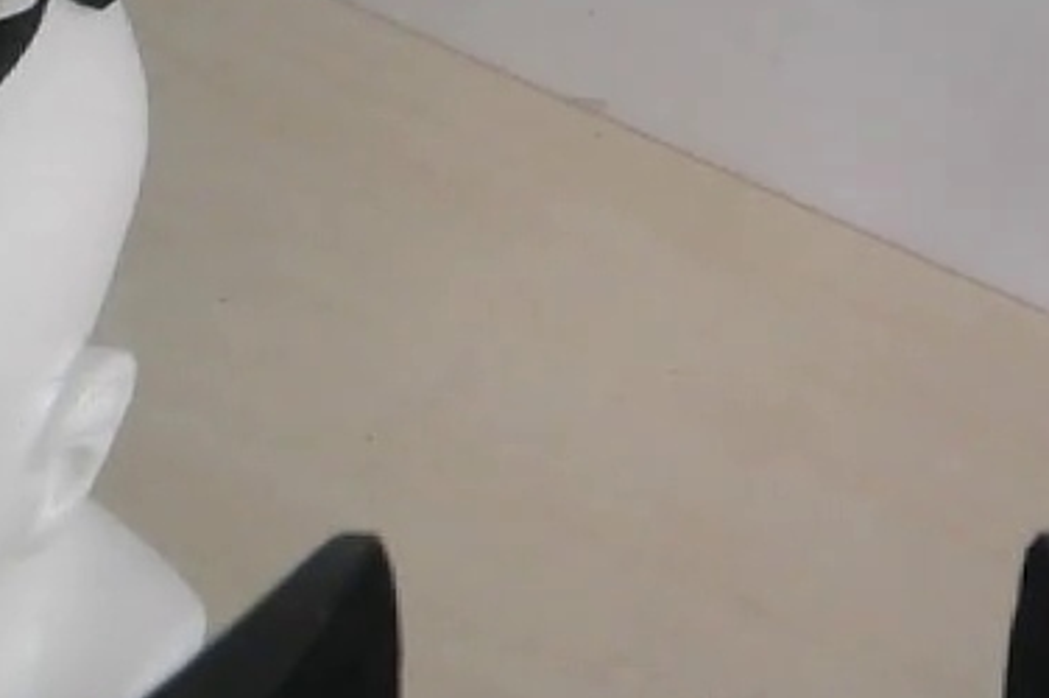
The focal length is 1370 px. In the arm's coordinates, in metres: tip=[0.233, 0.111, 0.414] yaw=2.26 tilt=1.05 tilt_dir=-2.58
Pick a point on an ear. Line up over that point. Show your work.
Ear: at (68, 448)
Going straight down, the gripper lands: below the image
Gap right in the image ≈ -0.102 m
Gap up in the image ≈ 0.106 m
Image right, in the arm's axes = (cos(yaw), sin(yaw)) = (cos(2.26), sin(2.26)) = (-0.636, 0.772)
Image up, in the arm's axes = (-sin(yaw), cos(yaw)) = (-0.772, -0.636)
Move = gap right × image right + gap up × image up = -0.102 × (-0.636, 0.772) + 0.106 × (-0.772, -0.636) = (-0.017, -0.146) m
New position = tip + move = (0.233, 0.111) + (-0.017, -0.146) = (0.216, -0.035) m
Distance to move = √((-0.017)² + (-0.146)²) = 0.147 m
Lined up already (within 0.02 m)? 0.147 ≥ 0.02, so no
